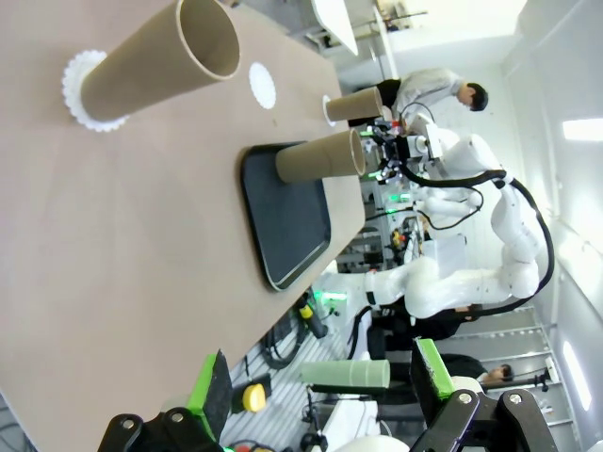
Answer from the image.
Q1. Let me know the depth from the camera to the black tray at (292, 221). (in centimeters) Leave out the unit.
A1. 69.7

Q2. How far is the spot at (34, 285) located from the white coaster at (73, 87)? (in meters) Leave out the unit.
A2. 0.198

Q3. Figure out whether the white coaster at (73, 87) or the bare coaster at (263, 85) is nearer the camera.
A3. white coaster

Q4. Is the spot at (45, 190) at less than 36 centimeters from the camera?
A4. Yep.

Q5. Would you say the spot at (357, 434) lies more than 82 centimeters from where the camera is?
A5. Yep.

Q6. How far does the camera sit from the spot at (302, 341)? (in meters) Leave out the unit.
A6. 0.996

